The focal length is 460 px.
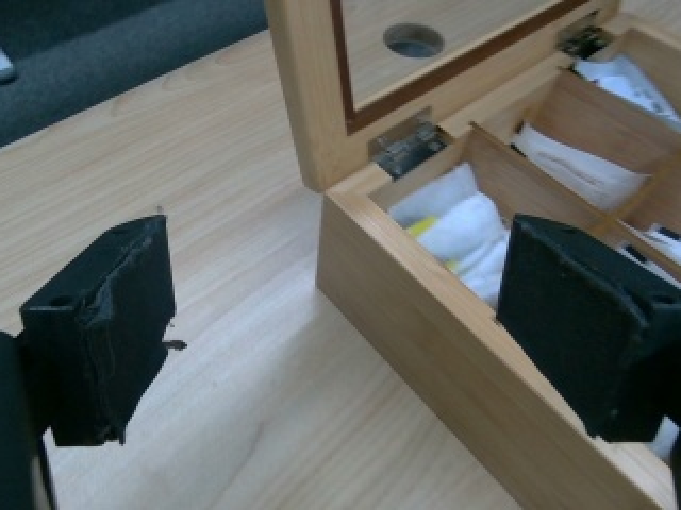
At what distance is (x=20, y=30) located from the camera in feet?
4.632

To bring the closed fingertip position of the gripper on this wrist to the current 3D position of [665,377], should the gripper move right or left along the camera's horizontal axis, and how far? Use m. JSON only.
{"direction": "right", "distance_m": 0.040}

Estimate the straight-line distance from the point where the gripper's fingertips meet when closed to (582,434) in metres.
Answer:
0.087

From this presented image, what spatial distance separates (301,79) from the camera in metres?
0.155

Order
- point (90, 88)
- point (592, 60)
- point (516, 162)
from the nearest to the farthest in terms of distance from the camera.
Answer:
point (516, 162), point (592, 60), point (90, 88)

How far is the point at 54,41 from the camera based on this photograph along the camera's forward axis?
1394 mm

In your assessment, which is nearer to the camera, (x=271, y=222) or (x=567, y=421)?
(x=567, y=421)

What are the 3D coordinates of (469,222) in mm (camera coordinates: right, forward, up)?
(57, 213, 15)

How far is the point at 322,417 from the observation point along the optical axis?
20.7cm

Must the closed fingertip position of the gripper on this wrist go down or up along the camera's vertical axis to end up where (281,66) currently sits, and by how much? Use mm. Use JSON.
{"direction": "up", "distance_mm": 71}

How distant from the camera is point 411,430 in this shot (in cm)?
20.8

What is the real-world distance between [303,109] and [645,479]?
0.153 m

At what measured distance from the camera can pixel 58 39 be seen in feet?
4.594

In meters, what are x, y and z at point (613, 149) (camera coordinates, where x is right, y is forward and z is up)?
(0.136, 0.240, 0.053)

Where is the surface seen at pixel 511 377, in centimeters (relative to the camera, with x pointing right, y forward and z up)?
(5.5, 15.2, -3.9)

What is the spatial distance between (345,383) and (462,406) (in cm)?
5.4

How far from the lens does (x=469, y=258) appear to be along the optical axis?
8.24 inches

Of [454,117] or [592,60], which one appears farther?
[592,60]

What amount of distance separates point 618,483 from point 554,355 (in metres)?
0.092

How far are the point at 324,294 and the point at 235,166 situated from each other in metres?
0.105

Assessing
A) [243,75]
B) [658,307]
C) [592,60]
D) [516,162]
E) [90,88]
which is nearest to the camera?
[658,307]

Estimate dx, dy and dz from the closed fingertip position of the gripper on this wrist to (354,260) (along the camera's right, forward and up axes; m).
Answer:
(0.004, 0.082, 0.004)

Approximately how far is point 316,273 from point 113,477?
12.7 centimetres

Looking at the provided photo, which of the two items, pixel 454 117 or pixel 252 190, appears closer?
pixel 454 117

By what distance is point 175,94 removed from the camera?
319mm

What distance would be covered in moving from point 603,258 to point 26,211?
0.287m

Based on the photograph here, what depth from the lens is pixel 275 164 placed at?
29.0 centimetres
